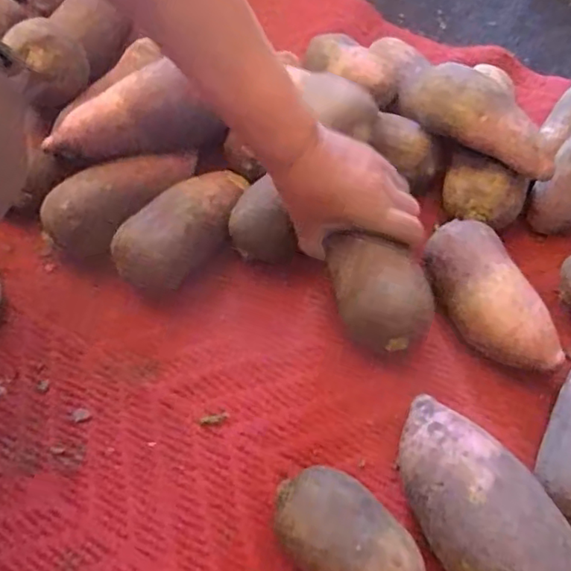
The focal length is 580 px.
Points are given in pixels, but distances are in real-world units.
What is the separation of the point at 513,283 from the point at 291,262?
195 mm

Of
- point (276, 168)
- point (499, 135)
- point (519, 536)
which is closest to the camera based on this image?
point (519, 536)

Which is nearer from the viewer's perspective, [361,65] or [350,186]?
[350,186]

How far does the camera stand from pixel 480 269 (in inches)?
18.05

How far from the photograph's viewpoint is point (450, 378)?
0.48 metres

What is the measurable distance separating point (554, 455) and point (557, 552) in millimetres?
73

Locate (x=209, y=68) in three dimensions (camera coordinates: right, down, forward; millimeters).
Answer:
(-48, -140, 376)

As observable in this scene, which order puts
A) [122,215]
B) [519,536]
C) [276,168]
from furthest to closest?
[122,215] > [276,168] > [519,536]

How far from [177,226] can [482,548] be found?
338 millimetres

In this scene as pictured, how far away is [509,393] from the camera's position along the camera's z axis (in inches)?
18.44

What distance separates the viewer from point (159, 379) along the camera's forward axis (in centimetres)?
50.5

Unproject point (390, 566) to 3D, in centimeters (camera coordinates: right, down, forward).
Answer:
(6.5, 17.0, 35.9)

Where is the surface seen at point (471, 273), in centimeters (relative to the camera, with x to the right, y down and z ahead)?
(15.2, -1.0, 46.1)

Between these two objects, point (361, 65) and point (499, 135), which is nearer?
point (499, 135)

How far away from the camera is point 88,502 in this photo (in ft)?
1.49

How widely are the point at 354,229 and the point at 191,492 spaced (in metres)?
0.23

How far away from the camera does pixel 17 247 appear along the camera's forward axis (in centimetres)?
58.1

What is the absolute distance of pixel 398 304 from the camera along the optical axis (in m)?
0.45

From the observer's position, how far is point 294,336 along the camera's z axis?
507mm

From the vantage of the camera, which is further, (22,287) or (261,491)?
(22,287)

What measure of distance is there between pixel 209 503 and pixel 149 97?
0.34 m

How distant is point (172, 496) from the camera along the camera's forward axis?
45.2cm

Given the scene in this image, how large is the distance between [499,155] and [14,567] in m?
0.49
